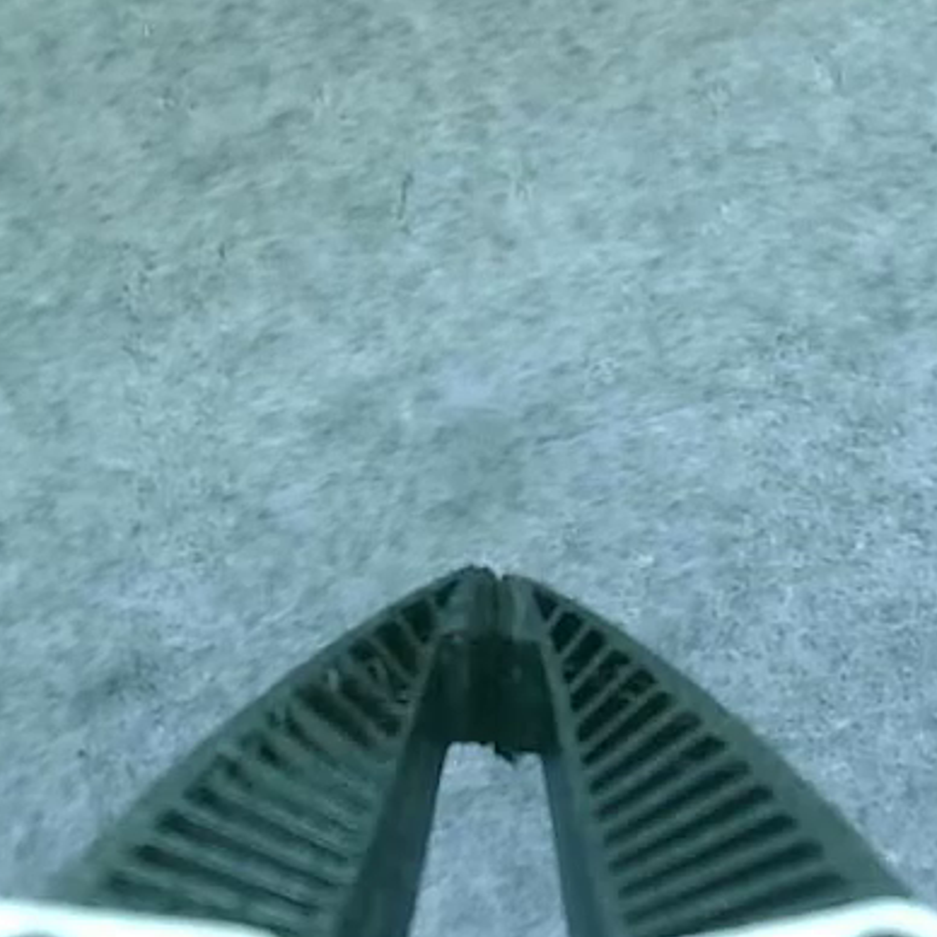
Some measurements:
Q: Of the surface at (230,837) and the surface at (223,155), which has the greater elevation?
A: The surface at (230,837)
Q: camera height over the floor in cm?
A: Approximately 19.3 cm
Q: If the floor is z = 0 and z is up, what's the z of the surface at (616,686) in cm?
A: Approximately 8.4 cm
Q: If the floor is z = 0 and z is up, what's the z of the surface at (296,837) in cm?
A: Approximately 10.1 cm
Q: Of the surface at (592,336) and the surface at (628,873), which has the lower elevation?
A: The surface at (592,336)
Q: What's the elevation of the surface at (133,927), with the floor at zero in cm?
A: Approximately 11.1 cm
